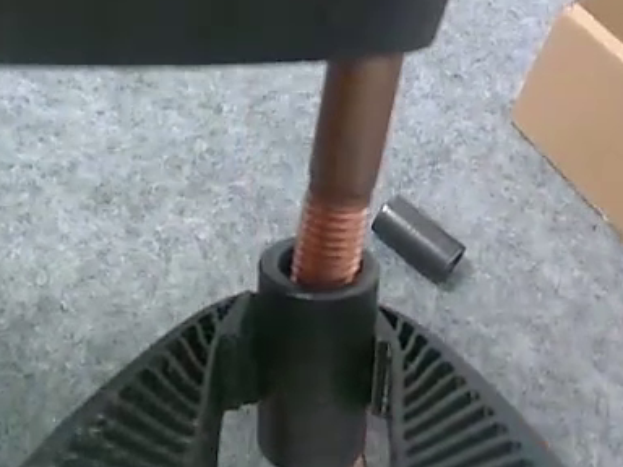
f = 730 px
Could you tell me how far apart the spot at pixel (132, 409) and the spot at pixel (607, 124) really are, in meters? Roughly is fine.

0.25

Can you see whether the spot at pixel (607, 124) or the spot at pixel (279, 396) is farther from the camera?

spot at pixel (607, 124)

The spot at pixel (245, 167) — depth, in meters? Roughly is fine.

0.30

How far away does the spot at pixel (132, 409) sit from the point where this was shot, in meters? Roughly is fine.

0.09

Who's closer to the camera, the spot at pixel (356, 29) or the spot at pixel (479, 216)?

spot at pixel (356, 29)

What's the range from the camera to the spot at pixel (519, 394), in meters? Roughly is fine.

0.26

